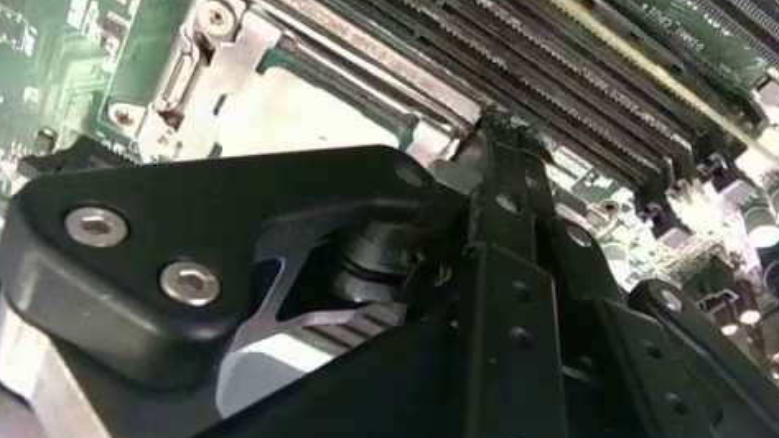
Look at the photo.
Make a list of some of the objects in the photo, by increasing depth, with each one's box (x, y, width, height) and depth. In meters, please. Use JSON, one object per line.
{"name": "cylindrical capacitor", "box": [733, 278, 28, 48], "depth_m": 0.189}
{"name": "cylindrical capacitor", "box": [711, 301, 30, 35], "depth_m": 0.193}

